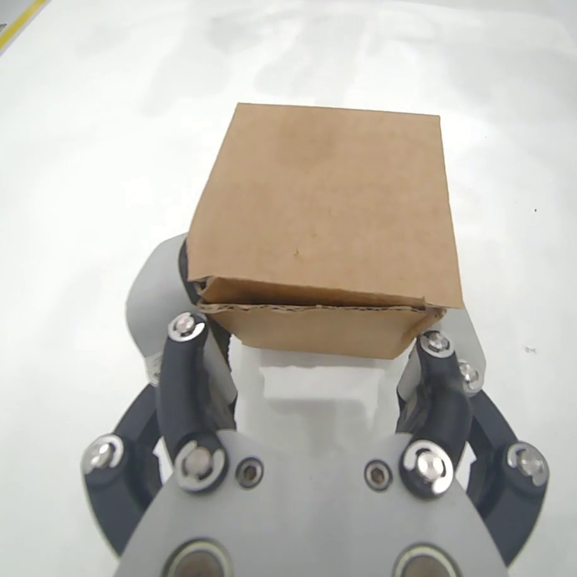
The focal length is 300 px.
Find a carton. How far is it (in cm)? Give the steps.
Position in the image: (328, 210)
Opposite edges: (191, 222), (455, 240)
Apparent size = √((455 - 191)² + (240 - 222)²) = 265 px
True size ≈ 8.2 cm
Depth = focal length × true size / apparent size = 300 × 8.2 / 265 = 9.3 cm
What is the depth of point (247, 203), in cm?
9.9
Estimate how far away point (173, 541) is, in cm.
4.8
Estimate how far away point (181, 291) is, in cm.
9.5
